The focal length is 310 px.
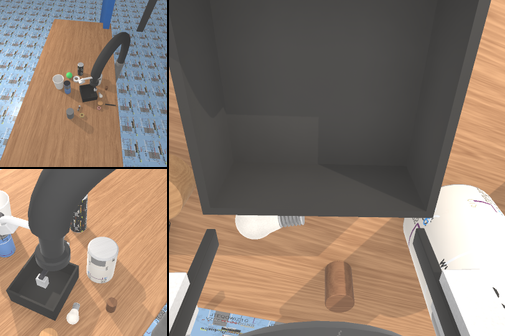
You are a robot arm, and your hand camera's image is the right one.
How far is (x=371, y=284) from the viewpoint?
296 millimetres

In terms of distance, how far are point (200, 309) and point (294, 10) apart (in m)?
1.562

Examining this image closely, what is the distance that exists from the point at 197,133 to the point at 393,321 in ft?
0.926

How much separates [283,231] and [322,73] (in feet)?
0.445

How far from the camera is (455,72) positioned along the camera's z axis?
14.5 centimetres

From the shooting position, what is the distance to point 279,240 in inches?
10.34

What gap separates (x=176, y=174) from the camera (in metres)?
0.206

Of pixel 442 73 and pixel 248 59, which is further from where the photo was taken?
pixel 248 59

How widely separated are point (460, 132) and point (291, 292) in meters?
0.212

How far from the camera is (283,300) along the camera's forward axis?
0.304 meters

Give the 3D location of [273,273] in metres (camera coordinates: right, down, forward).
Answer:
(-0.058, 0.098, 0.284)

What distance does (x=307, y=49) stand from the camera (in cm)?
18.1

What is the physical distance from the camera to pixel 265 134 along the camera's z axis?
0.208m

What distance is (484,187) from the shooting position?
0.790 feet

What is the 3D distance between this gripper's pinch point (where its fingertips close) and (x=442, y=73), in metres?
0.104

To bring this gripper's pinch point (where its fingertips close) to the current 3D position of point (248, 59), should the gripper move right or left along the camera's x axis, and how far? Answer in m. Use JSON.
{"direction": "left", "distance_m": 0.045}

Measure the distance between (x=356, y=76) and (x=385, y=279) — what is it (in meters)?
0.195

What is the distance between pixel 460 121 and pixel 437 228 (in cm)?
7.4

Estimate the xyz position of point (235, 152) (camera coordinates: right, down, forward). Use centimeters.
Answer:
(-7.1, -1.1, 21.4)

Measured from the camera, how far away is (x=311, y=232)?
259 mm

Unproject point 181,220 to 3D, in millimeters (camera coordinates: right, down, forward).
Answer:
(-126, 42, 248)
